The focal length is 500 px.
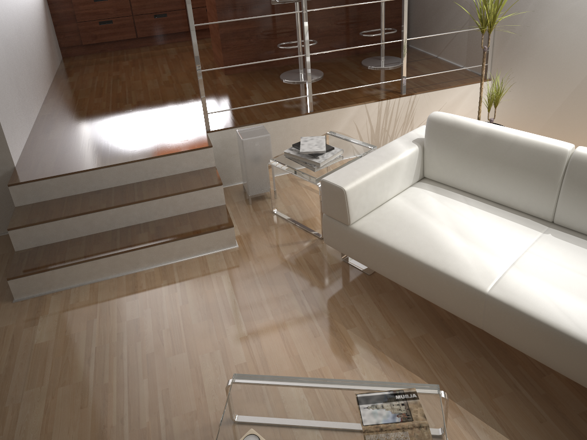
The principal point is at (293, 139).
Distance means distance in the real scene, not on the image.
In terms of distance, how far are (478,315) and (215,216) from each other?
62.5 inches

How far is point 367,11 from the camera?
4.85 meters

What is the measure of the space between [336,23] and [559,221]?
3047 millimetres

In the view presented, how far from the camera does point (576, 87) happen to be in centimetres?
323

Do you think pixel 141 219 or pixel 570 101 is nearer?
pixel 141 219

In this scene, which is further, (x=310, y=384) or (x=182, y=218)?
(x=182, y=218)

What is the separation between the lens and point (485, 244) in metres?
2.18

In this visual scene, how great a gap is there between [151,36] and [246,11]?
6.42 feet

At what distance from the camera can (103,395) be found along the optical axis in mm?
2087

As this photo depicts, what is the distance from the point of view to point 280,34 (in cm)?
467

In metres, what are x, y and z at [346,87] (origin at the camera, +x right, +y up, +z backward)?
(0.43, 0.43, -4.09)

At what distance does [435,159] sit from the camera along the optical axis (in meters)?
2.67

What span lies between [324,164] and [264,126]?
2.58 ft

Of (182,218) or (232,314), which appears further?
(182,218)

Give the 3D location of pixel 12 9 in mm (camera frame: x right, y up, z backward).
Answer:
(-2161, 1002, -3859)

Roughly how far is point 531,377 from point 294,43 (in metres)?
3.44

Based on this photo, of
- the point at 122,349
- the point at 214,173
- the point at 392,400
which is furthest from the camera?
the point at 214,173

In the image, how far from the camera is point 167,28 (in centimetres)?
597

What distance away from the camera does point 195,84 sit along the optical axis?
4.46 metres

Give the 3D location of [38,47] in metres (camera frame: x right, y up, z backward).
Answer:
(-2.31, 0.83, -4.54)

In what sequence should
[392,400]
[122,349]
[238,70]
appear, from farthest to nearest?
[238,70] > [122,349] > [392,400]

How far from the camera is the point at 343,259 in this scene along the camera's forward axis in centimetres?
278

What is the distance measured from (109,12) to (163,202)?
3536 millimetres
